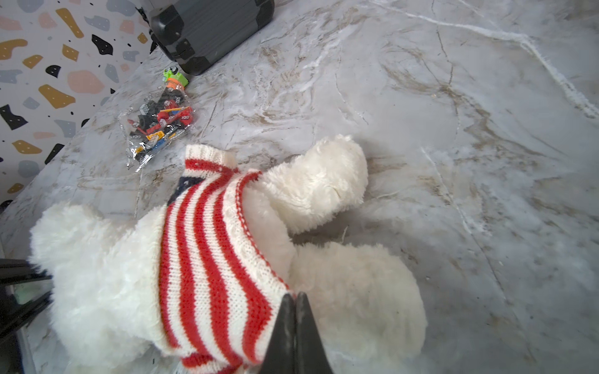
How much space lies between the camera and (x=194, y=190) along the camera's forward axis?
152 mm

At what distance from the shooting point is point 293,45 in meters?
0.36

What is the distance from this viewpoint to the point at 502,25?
0.25m

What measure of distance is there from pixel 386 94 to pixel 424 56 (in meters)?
0.07

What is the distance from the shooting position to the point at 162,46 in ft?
1.40

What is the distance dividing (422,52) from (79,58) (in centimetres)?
70.6

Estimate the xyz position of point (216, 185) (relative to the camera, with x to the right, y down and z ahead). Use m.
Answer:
(-0.058, 0.001, 0.156)

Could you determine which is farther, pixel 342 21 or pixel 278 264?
pixel 342 21

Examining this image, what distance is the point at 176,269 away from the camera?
12.5 centimetres

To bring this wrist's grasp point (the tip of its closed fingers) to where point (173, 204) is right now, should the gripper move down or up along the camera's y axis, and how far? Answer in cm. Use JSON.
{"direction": "up", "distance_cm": 3.7}

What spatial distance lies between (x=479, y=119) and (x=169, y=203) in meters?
0.30

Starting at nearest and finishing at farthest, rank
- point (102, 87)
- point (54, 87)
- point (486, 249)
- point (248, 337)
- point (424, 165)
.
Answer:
1. point (248, 337)
2. point (486, 249)
3. point (424, 165)
4. point (54, 87)
5. point (102, 87)

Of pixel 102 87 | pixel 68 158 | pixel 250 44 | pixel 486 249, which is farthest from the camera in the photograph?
pixel 102 87

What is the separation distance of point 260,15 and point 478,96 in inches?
14.71

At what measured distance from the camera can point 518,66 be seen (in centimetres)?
22.5

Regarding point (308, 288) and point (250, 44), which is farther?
point (250, 44)

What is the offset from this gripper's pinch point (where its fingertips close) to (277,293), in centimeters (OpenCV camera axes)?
(-0.8, 0.0, 1.0)

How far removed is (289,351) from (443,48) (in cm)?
34.6

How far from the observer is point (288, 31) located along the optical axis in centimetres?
38.7

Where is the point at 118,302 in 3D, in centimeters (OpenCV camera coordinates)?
(-11.9, 7.4, 14.2)

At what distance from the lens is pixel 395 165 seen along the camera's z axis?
8.67 inches

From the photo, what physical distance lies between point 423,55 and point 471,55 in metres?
0.05

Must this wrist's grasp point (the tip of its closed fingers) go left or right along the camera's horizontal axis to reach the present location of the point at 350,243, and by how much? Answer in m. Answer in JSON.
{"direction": "right", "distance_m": 0.054}

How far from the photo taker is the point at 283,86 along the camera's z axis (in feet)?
1.07

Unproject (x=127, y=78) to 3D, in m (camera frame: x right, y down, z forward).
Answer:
(-0.448, -0.267, 0.565)

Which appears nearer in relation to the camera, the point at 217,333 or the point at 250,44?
the point at 217,333

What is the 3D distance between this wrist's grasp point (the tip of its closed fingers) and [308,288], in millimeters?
26
